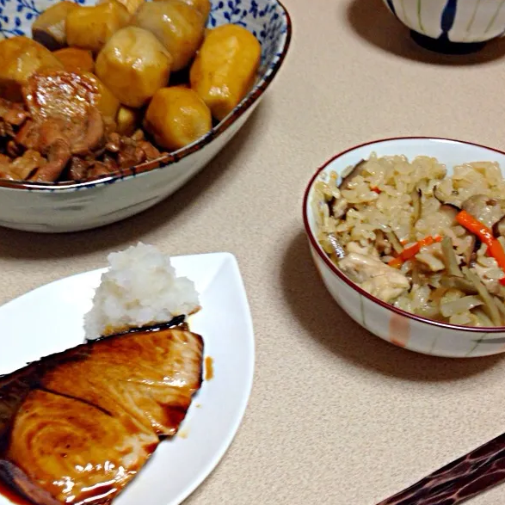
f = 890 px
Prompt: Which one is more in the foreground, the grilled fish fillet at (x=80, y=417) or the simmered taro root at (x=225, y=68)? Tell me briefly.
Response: The grilled fish fillet, it seems.

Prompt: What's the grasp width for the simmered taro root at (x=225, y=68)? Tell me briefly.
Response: 3.6 centimetres

